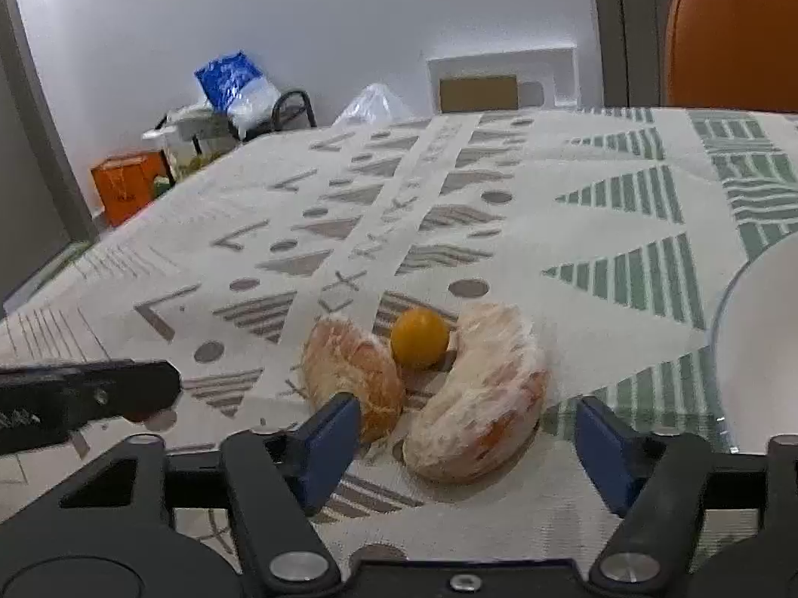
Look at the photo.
**Question:** If someone looks at this photo as it is, which side, left or right, should they search for the white plate near column 787, row 291?
**Answer:** right

**Question:** Is the horizontal gap from the white plate near column 787, row 291 to the left edge bigger than half the image width?
**Answer:** yes

